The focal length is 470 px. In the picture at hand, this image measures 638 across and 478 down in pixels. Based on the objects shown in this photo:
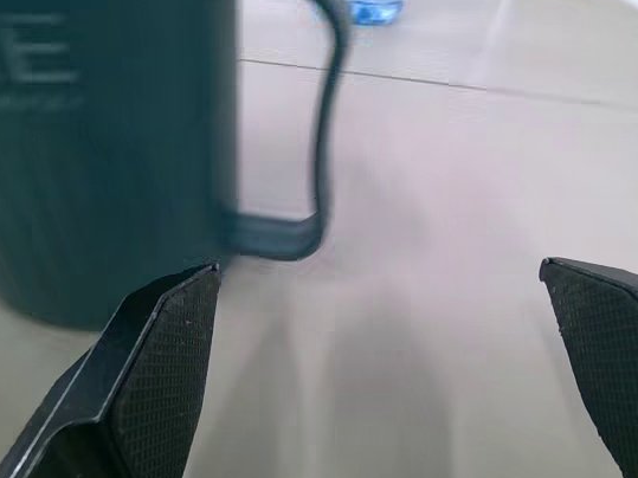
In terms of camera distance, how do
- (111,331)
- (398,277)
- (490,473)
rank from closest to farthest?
1. (111,331)
2. (490,473)
3. (398,277)

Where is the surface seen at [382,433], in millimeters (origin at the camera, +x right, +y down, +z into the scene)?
(15, 47, 110)

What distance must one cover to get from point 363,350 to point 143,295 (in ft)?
0.229

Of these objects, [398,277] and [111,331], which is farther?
[398,277]

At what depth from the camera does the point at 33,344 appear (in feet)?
0.393

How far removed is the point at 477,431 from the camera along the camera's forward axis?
0.111 metres

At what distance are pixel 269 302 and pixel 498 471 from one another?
74 millimetres

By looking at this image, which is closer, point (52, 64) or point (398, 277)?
point (52, 64)

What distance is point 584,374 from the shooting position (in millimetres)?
82

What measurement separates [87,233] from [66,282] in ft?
0.057

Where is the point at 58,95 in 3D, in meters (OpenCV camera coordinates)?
(-0.046, -0.025, 0.084)

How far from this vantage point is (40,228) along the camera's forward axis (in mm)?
103

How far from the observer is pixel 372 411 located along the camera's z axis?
114 mm

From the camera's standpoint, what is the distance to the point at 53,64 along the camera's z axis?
8.0 centimetres

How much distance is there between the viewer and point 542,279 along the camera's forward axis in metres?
0.100

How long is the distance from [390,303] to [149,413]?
9.0cm

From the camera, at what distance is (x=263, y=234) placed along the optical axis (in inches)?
5.58
